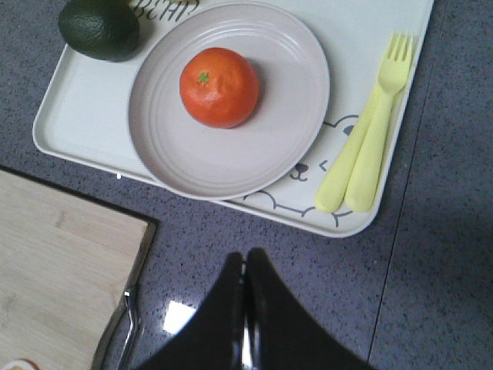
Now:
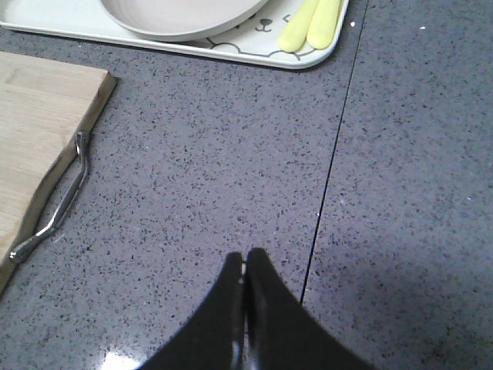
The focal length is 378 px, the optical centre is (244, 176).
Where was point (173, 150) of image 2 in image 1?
hidden
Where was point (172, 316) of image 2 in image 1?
out of view
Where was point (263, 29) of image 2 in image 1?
[299, 177]
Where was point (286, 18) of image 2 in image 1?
[323, 166]
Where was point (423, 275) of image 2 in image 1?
out of view
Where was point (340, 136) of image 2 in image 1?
[380, 321]
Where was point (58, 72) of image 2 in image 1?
[102, 220]
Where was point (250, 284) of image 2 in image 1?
on the gripper
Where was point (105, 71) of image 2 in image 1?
[145, 223]
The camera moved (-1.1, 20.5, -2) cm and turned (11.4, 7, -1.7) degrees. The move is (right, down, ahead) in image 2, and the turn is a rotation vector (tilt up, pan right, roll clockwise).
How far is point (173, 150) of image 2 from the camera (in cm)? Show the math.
In image 1: hidden, so can't triangulate
Depth by eye ≈ 32.0 cm
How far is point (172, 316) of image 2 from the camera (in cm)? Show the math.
In image 1: out of view, so can't triangulate
Depth by eye ≈ 26.3 cm
